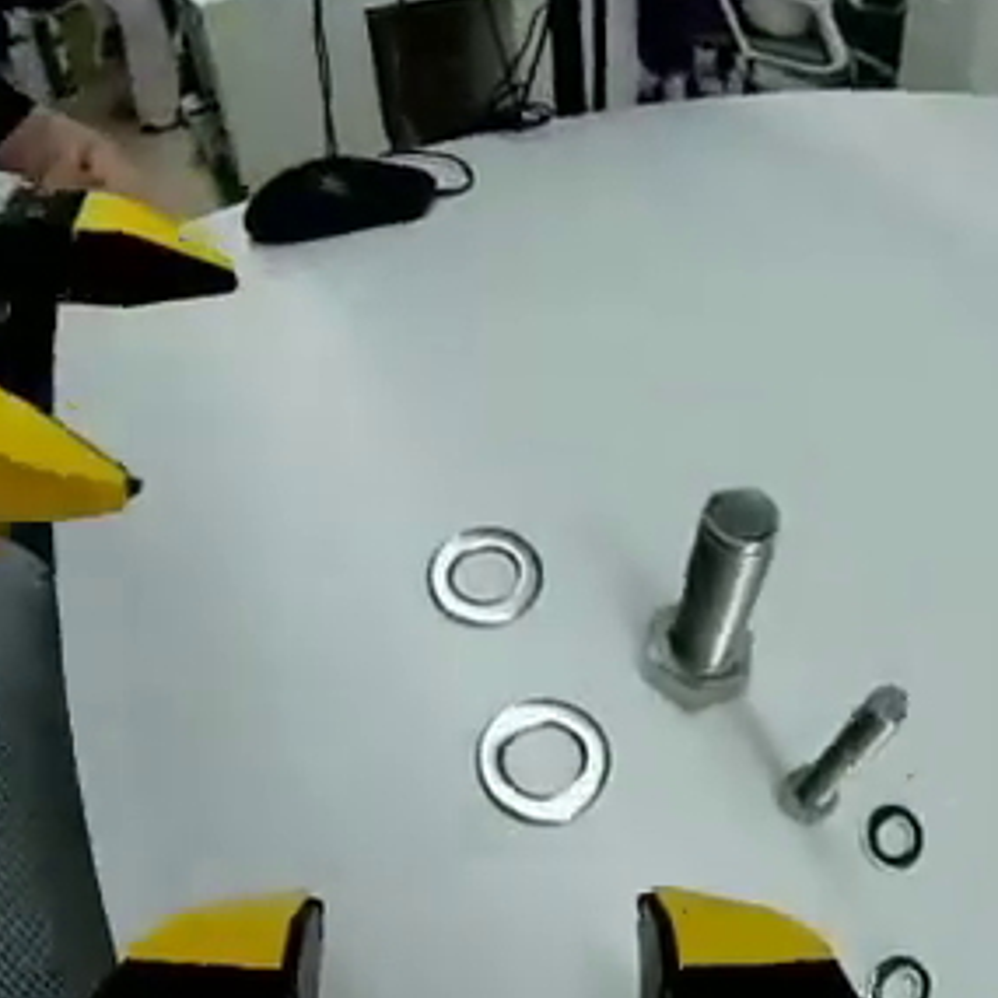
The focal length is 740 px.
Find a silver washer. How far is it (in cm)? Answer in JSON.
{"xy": [537, 716], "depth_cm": 20.5}
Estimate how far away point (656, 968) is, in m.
0.088
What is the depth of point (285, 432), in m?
0.289
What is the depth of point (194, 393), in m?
0.315
